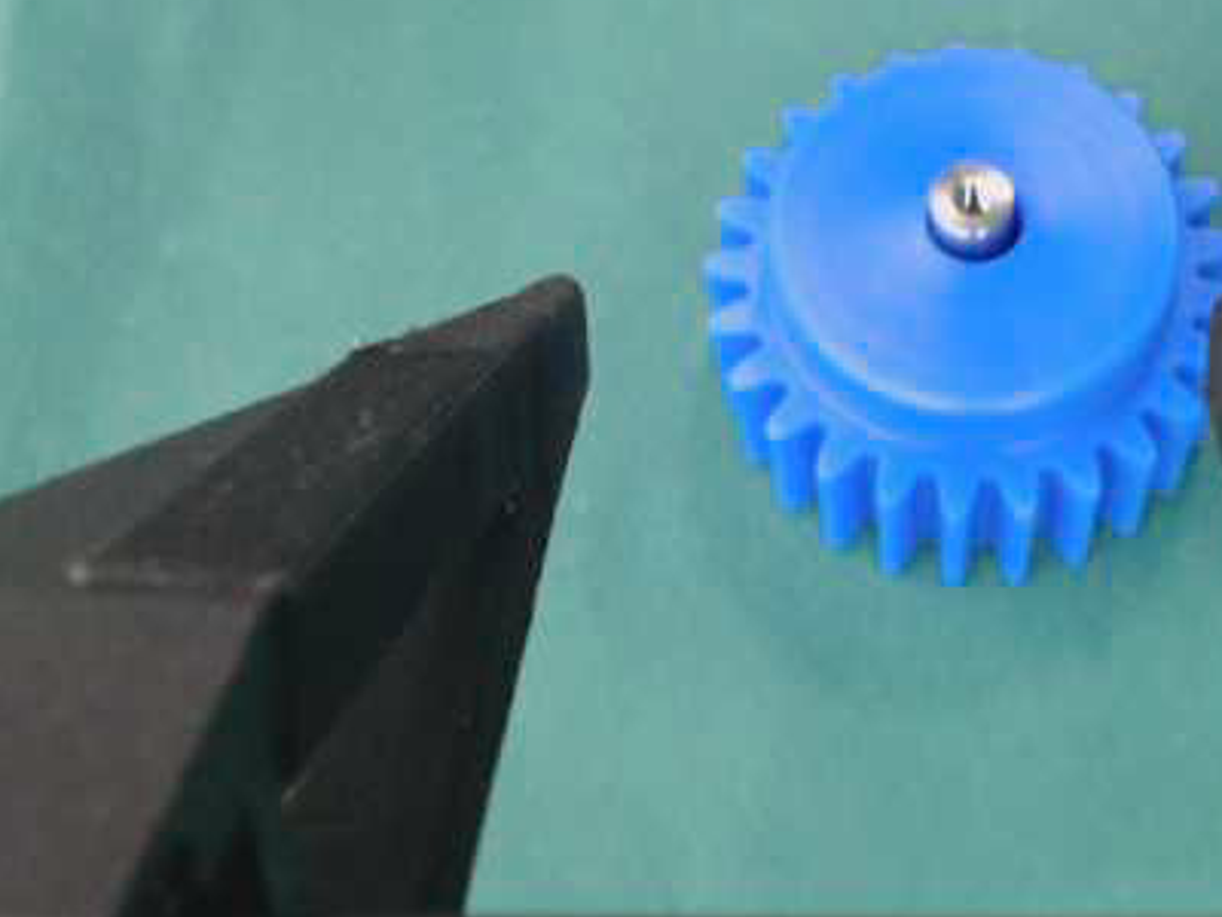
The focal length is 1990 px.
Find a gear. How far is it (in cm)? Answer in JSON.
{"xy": [963, 353], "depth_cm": 27.0}
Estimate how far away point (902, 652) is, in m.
0.295
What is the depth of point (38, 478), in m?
0.309
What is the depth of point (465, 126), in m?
0.338
